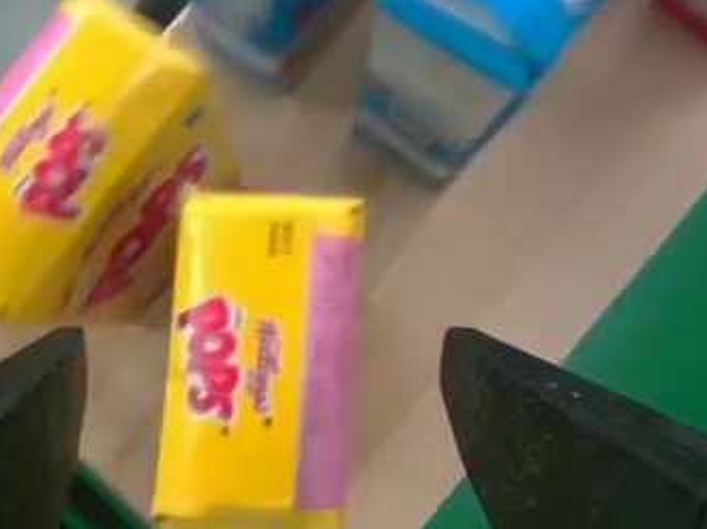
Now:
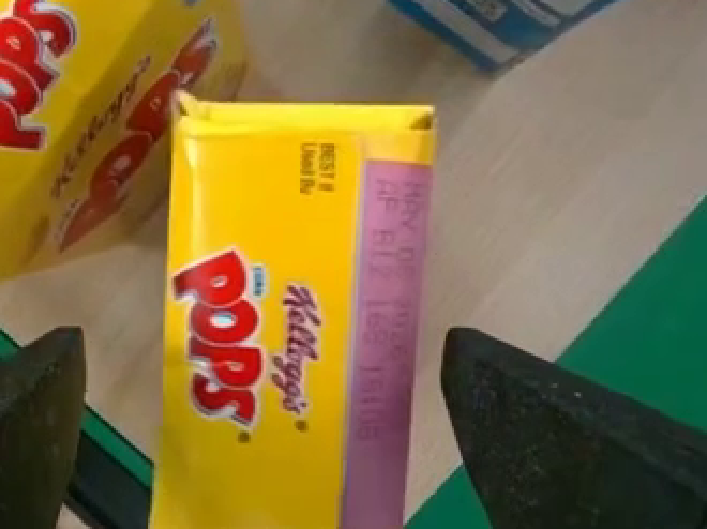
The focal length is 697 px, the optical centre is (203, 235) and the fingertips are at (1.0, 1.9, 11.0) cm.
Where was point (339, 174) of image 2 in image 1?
[295, 243]
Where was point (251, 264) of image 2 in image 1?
[234, 304]
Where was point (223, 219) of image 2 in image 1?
[214, 272]
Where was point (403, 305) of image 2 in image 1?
[342, 336]
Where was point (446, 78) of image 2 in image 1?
[404, 190]
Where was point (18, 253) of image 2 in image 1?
[53, 303]
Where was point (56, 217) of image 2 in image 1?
[82, 280]
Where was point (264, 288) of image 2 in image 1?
[242, 321]
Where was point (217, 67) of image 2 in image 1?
[212, 175]
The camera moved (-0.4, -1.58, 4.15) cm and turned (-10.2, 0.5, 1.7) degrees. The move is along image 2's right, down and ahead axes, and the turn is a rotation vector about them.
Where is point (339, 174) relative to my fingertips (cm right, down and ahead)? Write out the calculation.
In image 1: (295, 243)
Lens distortion: small
Corrected for the turn = (295, 243) rotated by (10.2, -0.5, -1.7) degrees = (288, 115)
Disparity in y = 115 - 174 = -59 px
Pixels from centre = 115 - 235 = -120 px
Depth = (focal length · move down - pixels from centre · move ahead) / disparity = (697 · (-1.58) - (-120) · 4.15) / (-59) = (-1101.26 - (-498)) / (-59) = -603.26 / (-59) = 10.2 cm
Right of the camera = (x - centre x) · depth / focal length = (339 - 203) · 10.2 / 697 = 2.0 cm
Down from the camera = (y - centre y) · depth / focal length = (174 - 235) · 10.2 / 697 = -0.9 cm
Offset = (right, down, depth) - fingertips = (2.0, -0.9, 10.2) - (1.0, 1.9, 11.0) = (1.0, -2.8, -0.8) cm
Is that point where the fingertips would close? no
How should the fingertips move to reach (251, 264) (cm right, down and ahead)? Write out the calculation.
In image 1: (234, 304)
Lens distortion: small
Corrected for the turn = (234, 304) rotated by (10.2, -0.5, -1.7) degrees = (228, 179)
Disparity in y = 179 - 264 = -85 px
Pixels from centre = 179 - 235 = -56 px
Depth = (focal length · move down - pixels from centre · move ahead) / disparity = (697 · (-1.58) - (-56) · 4.15) / (-85) = (-1101.26 - (-232.4)) / (-85) = -868.86 / (-85) = 10.2 cm
Right of the camera = (x - centre x) · depth / focal length = (251 - 203) · 10.2 / 697 = 0.7 cm
Down from the camera = (y - centre y) · depth / focal length = (264 - 235) · 10.2 / 697 = 0.4 cm
Offset = (right, down, depth) - fingertips = (0.7, 0.4, 10.2) - (1.0, 1.9, 11.0) = (-0.3, -1.5, -0.8) cm
Is that point where the fingertips would close? maybe
